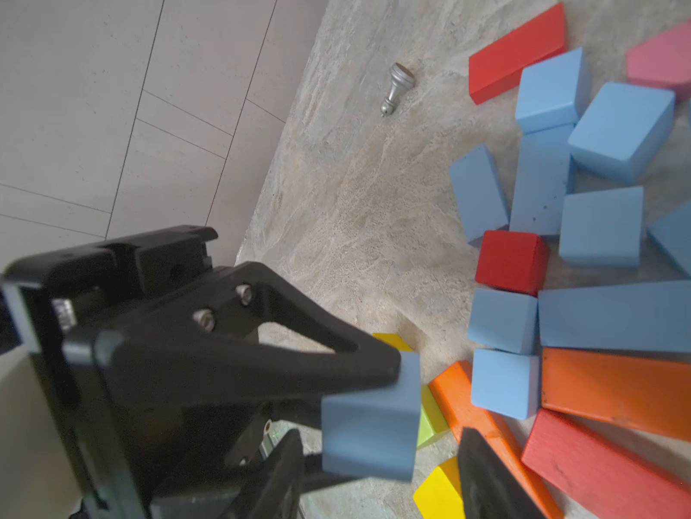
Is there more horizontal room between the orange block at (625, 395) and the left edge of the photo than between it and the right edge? yes
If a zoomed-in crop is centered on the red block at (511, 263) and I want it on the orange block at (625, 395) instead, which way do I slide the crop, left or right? right
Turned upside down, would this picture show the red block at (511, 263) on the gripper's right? no
